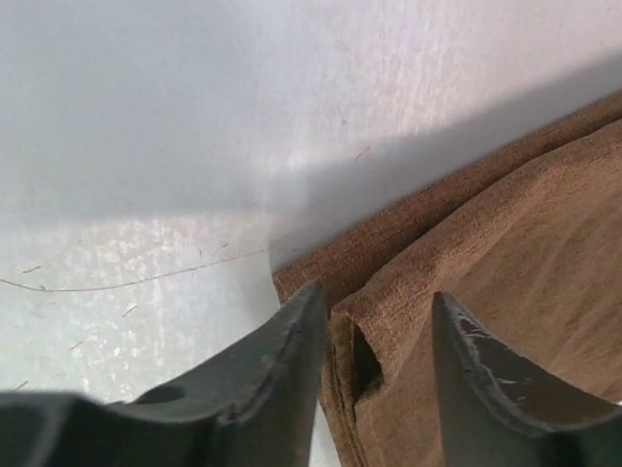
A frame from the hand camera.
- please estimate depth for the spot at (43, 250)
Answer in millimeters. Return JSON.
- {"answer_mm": 139}
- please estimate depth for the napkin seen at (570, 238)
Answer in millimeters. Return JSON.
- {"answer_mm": 229}
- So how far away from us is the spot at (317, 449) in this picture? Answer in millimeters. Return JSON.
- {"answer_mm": 242}
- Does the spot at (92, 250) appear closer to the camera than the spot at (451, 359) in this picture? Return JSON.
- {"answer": false}
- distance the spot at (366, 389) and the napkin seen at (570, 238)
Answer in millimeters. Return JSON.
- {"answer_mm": 119}
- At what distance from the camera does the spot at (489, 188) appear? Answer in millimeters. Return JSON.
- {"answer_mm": 184}
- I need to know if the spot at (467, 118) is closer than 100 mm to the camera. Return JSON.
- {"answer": false}
